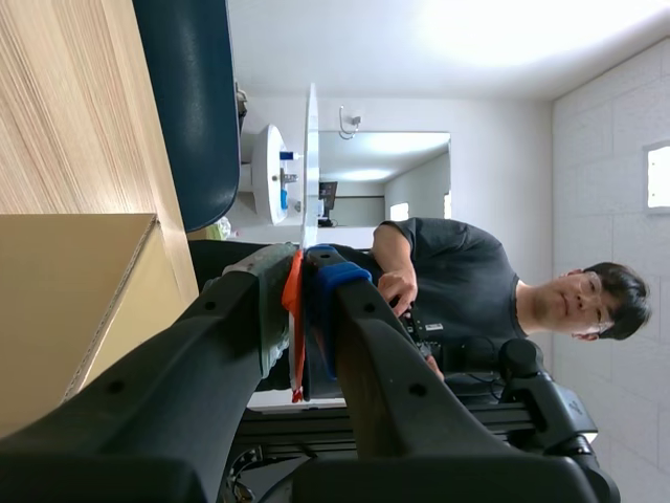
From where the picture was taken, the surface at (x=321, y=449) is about 0.8 m away.
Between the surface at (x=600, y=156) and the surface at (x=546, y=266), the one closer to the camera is the surface at (x=600, y=156).
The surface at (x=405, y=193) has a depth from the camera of 3.2 m.
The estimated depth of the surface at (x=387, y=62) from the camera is 2.1 m.
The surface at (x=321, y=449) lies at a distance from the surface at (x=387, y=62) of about 1.9 m.
